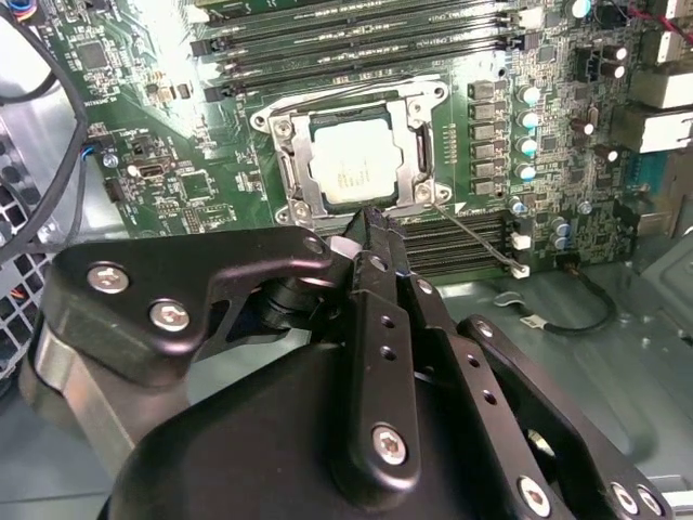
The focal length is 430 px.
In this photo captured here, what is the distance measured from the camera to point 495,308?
0.259 metres

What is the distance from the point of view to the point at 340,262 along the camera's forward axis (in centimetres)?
12.2

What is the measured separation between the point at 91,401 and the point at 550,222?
0.252 metres

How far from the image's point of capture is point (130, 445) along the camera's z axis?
60mm

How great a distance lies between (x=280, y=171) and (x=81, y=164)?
12.1 centimetres

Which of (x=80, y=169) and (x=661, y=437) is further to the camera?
(x=80, y=169)

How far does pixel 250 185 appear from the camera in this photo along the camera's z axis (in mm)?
244

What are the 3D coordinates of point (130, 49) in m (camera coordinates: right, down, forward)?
(-0.105, -0.103, 0.209)

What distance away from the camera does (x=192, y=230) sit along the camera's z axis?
0.259m

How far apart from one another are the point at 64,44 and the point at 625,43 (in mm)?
273

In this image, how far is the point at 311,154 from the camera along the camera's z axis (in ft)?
0.747

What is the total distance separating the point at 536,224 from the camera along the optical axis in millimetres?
256

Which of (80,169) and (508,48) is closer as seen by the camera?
(508,48)

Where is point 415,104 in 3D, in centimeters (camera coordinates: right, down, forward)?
(3.6, -7.8, 21.7)

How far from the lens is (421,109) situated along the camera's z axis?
0.218 m

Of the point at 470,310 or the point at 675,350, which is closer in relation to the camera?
the point at 675,350

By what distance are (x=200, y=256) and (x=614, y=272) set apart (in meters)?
0.261

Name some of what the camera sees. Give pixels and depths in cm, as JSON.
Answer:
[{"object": "cpu cover", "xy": [418, 146], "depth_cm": 22.7}, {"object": "thin locking lever", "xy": [488, 247], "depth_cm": 25.8}]
